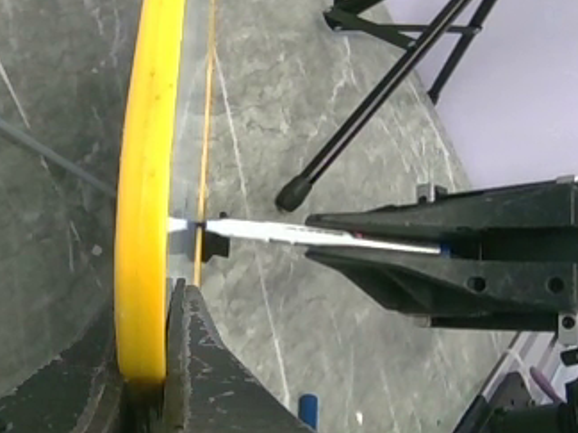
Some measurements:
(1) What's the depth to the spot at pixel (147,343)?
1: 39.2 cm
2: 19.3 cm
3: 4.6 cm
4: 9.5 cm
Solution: 4: 9.5 cm
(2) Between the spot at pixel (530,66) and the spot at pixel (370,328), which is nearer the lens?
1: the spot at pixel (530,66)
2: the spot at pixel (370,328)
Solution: 2: the spot at pixel (370,328)
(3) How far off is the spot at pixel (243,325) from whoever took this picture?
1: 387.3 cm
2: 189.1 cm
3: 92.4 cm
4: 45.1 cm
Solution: 4: 45.1 cm
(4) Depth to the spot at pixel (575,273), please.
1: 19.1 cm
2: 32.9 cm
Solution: 2: 32.9 cm
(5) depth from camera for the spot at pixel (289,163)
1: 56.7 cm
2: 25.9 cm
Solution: 1: 56.7 cm
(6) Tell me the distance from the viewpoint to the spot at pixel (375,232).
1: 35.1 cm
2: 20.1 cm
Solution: 1: 35.1 cm
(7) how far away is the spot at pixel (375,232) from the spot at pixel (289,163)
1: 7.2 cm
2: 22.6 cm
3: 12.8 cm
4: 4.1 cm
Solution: 2: 22.6 cm
